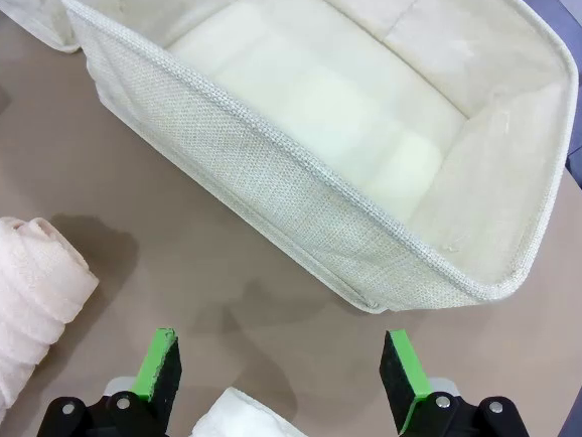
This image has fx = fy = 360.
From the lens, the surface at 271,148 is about 137 mm away.
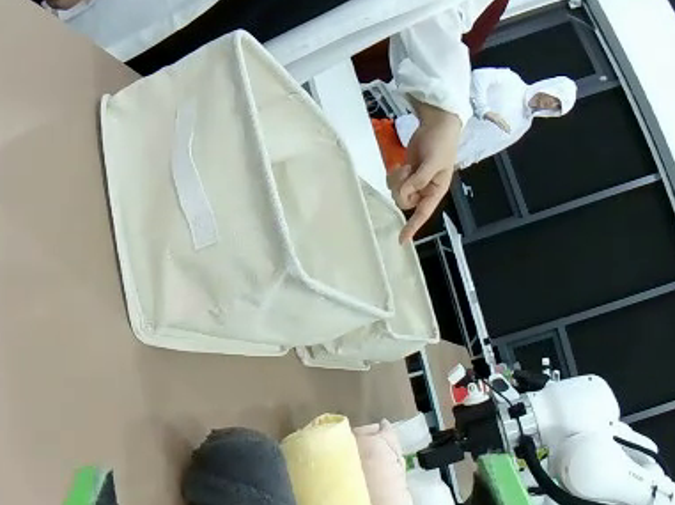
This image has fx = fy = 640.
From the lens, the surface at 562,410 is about 879 mm away.
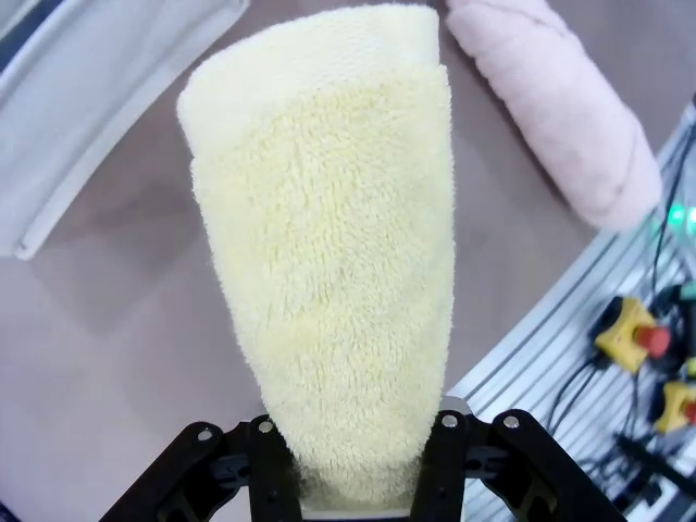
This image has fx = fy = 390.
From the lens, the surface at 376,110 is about 76 mm away.
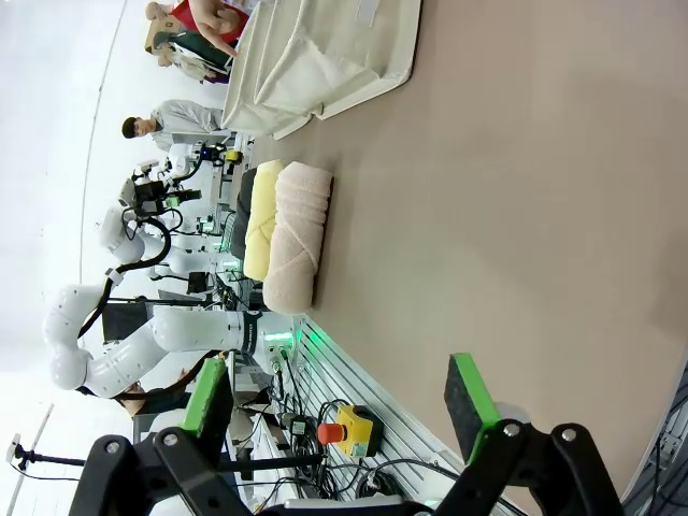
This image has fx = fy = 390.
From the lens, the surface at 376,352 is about 410 mm away.
